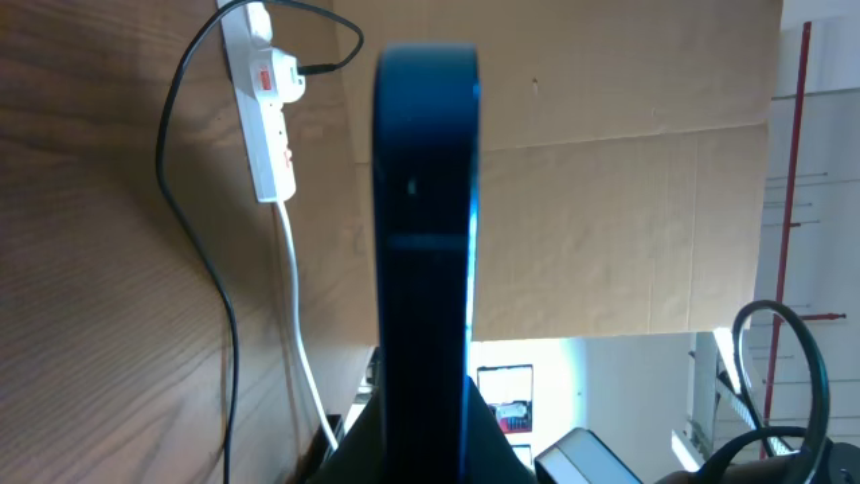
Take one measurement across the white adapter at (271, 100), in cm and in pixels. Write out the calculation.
Actual span ≈ 6.3 cm
Edges: (237, 108), (301, 95)
Span in pixels = √((301 - 237)² + (108 - 95)²) = 65 px
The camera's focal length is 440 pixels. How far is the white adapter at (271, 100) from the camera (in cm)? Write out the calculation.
Depth = focal length × actual span / span in pixels = 440 × 6.3 / 65 = 42.6 cm
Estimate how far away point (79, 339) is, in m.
0.242
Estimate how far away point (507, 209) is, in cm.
86.9
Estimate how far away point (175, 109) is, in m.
0.341
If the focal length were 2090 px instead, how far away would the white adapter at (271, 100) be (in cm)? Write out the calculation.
Depth = focal length × actual span / span in pixels = 2090 × 6.3 / 65 = 202.6 cm
